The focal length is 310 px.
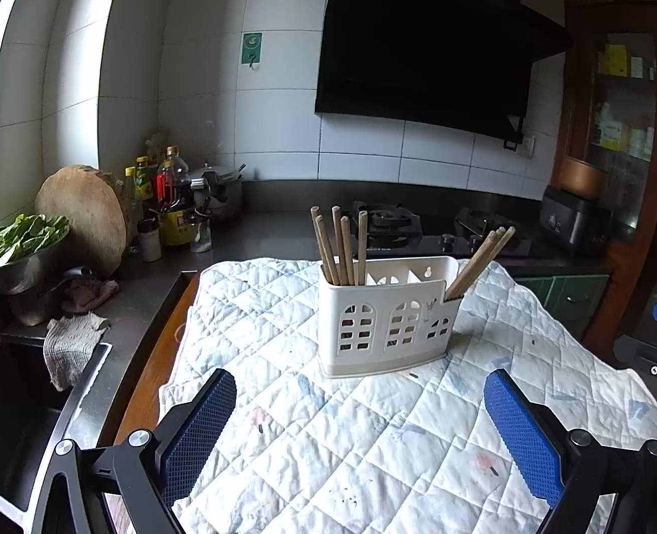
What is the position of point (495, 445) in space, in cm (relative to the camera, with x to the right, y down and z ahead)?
(19.3, 21.1, 28.3)

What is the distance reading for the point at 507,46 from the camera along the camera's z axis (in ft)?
2.835

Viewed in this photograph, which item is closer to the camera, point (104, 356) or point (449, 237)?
point (104, 356)

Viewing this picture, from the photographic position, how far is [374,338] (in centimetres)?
37.8

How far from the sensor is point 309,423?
1.083 ft

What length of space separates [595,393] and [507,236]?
328mm

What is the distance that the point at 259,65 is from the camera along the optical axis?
37.82 inches

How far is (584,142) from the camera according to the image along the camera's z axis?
1.015 meters

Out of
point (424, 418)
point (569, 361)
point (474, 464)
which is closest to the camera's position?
point (474, 464)

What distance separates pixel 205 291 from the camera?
0.589 metres

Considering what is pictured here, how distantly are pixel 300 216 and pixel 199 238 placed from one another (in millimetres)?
417

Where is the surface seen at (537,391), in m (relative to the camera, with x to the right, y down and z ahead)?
(0.303, 0.181, 0.352)

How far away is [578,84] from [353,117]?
1.156 metres

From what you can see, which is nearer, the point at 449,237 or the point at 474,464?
the point at 474,464

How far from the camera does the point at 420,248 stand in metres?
0.897

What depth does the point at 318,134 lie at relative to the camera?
43.61 inches

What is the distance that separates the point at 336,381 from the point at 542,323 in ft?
1.405

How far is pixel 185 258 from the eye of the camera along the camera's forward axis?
0.777 metres

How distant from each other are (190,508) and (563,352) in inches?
24.00

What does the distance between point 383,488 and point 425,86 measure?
119.8 centimetres

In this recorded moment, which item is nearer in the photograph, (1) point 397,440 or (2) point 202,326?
(1) point 397,440

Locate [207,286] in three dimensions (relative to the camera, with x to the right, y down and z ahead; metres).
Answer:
(-0.250, 0.037, 0.606)

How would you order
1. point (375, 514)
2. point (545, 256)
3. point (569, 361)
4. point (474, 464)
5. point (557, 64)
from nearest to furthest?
point (375, 514) < point (474, 464) < point (569, 361) < point (545, 256) < point (557, 64)
